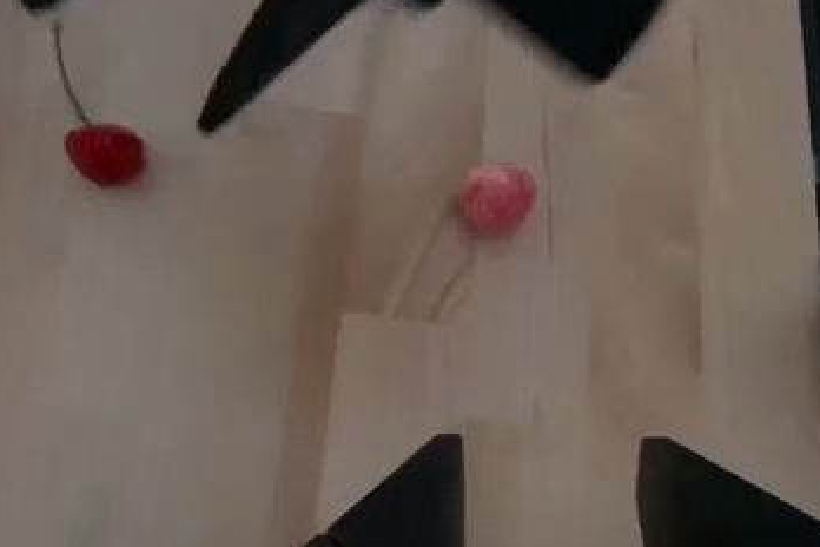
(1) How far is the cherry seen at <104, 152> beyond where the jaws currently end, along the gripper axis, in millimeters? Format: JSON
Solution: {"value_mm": 164}
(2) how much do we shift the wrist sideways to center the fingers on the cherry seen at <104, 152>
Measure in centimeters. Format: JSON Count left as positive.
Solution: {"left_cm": 13.8}
